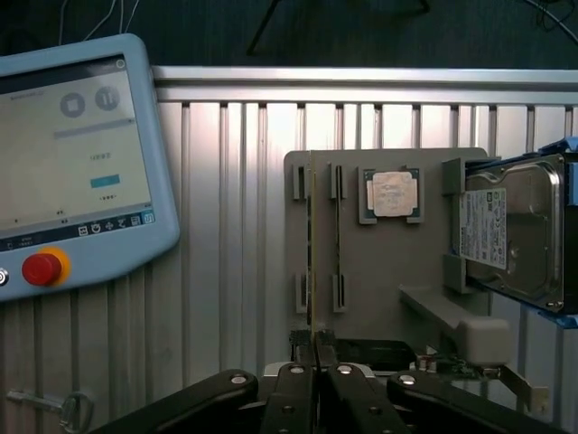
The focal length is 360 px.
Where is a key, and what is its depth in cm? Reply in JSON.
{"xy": [45, 402], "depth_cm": 37.2}
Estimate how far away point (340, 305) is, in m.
0.344
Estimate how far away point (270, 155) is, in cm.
36.8
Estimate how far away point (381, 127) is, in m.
0.369
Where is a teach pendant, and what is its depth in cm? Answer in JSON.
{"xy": [72, 163], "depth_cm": 33.9}
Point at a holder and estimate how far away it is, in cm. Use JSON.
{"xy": [387, 270], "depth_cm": 36.3}
